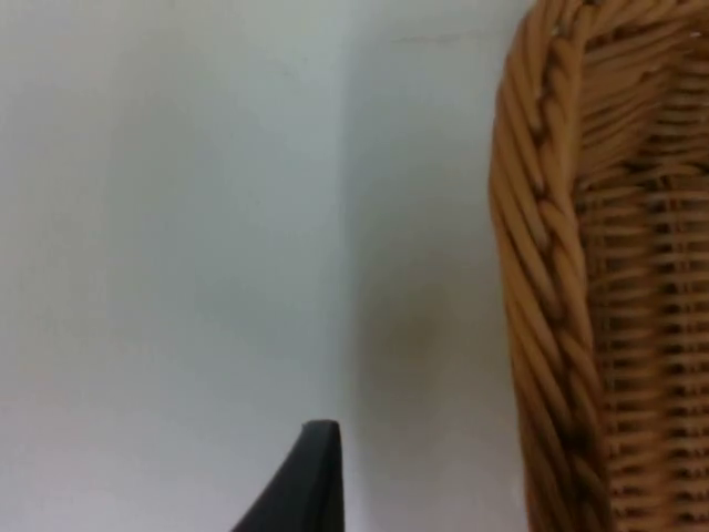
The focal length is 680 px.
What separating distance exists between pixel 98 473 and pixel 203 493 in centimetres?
2.8

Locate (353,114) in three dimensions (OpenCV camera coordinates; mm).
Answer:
(-1, -49, 204)

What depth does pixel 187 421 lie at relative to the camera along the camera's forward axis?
0.184m

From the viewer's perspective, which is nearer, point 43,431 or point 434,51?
point 43,431

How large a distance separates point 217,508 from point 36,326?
0.068m

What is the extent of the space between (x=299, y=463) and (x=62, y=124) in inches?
4.87

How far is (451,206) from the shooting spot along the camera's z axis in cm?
20.2

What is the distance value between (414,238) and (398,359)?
0.117 ft

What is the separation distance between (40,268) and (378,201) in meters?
0.095

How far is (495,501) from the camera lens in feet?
0.621

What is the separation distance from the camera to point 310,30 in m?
0.208

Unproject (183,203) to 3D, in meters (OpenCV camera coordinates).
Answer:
(-0.050, -0.021, 0.193)

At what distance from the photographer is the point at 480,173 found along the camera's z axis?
8.08 inches

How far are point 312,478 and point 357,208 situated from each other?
0.092 metres

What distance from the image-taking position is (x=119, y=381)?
18.4 centimetres

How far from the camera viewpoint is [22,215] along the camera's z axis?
0.188 meters

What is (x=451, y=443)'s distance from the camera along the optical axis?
7.50 inches

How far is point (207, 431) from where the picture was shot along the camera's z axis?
0.184m

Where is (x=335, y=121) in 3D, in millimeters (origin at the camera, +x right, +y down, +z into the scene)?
(-7, -47, 203)
